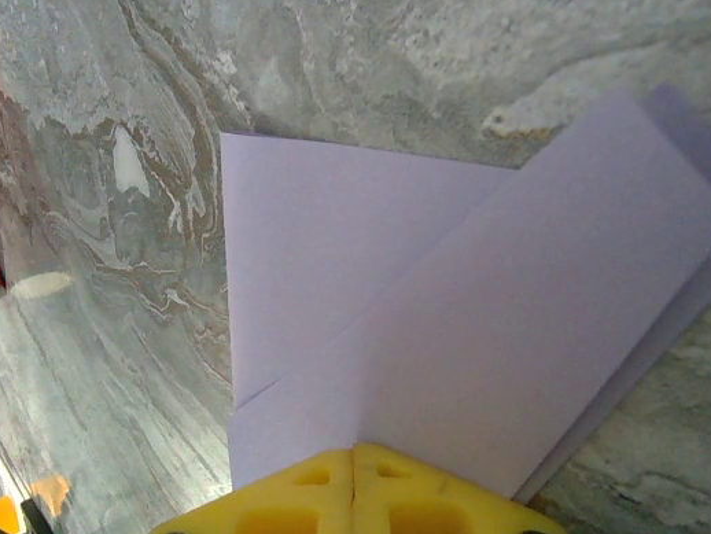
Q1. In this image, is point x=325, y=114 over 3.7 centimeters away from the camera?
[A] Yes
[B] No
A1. [A]

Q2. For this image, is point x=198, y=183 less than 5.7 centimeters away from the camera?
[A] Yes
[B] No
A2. [B]

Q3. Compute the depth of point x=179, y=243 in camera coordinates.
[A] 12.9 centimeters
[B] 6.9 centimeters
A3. [A]

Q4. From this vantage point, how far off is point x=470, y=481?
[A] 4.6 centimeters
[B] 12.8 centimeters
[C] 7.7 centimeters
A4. [C]

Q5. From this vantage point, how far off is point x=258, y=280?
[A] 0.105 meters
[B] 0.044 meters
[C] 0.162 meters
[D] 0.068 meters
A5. [A]

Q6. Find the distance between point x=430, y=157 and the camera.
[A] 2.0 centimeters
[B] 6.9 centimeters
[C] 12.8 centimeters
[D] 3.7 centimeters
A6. [B]

